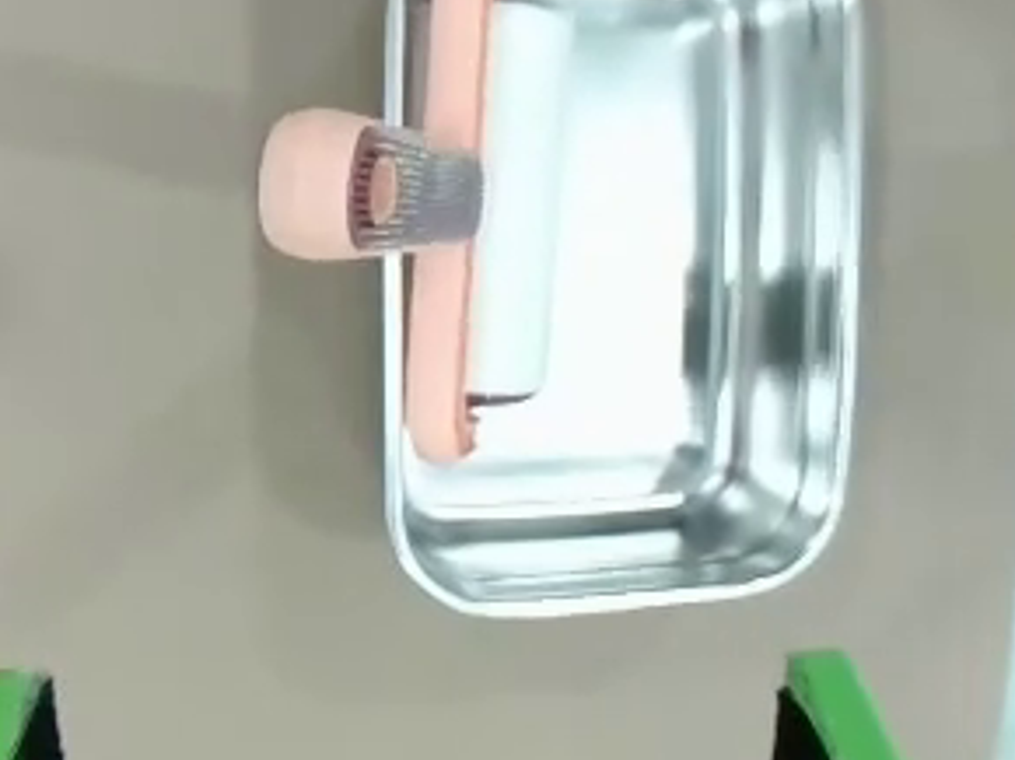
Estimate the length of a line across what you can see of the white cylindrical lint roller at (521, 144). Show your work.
Physical size ≈ 10.0 cm
Opposite edges: (502, 402), (532, 4)
Size in pixels = √((532 − 502)² + (402 − 4)²) = 399 px
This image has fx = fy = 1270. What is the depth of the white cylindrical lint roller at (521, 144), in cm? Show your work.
Depth = focal length × physical size ÷ size in pixels = 1270 × 10.0 ÷ 399 = 31.8 cm
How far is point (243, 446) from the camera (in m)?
0.353
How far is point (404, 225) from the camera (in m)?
0.213
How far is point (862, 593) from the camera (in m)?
0.400
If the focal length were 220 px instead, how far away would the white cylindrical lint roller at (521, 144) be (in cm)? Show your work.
Depth = focal length × physical size ÷ size in pixels = 220 × 10.0 ÷ 399 = 5.5 cm
